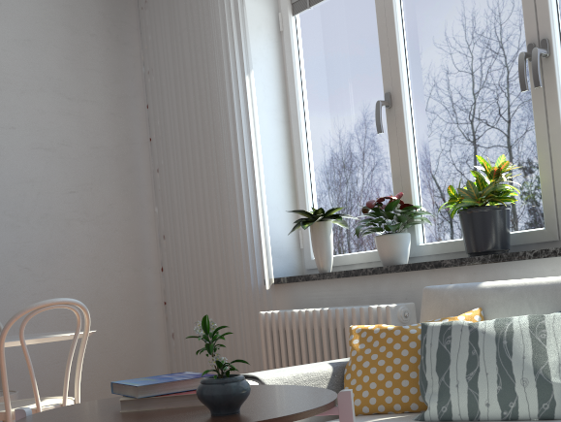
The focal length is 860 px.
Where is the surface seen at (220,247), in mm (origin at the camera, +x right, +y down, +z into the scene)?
(-316, 194, 4501)

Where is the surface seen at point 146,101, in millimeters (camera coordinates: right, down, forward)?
(-823, -672, 5289)

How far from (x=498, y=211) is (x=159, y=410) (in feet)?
6.65

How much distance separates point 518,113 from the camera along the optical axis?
3.46 metres

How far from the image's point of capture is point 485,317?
2791mm

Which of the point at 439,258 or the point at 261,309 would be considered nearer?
the point at 439,258

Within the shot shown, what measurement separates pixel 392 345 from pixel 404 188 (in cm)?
126

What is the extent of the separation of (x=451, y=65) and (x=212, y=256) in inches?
63.8

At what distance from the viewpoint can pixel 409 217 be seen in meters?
3.79

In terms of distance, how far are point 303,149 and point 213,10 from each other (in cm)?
86

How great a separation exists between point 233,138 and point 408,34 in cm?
102

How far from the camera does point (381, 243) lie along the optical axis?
371cm

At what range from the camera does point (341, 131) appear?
14.0 ft

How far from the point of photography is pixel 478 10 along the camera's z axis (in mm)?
3606

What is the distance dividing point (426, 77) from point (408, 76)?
11 cm

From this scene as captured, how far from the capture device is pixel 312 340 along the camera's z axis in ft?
12.2

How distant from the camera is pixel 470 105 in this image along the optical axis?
11.9 ft

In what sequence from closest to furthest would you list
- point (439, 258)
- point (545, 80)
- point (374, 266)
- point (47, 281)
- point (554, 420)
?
point (554, 420), point (545, 80), point (439, 258), point (374, 266), point (47, 281)

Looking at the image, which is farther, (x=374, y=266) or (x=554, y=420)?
(x=374, y=266)

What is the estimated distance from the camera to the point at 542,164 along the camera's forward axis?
3328 millimetres

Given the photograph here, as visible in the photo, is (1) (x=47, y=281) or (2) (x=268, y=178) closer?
(2) (x=268, y=178)

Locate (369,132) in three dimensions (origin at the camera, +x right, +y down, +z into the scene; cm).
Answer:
(41, -36, 410)

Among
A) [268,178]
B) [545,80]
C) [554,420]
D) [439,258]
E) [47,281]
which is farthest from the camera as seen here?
[47,281]
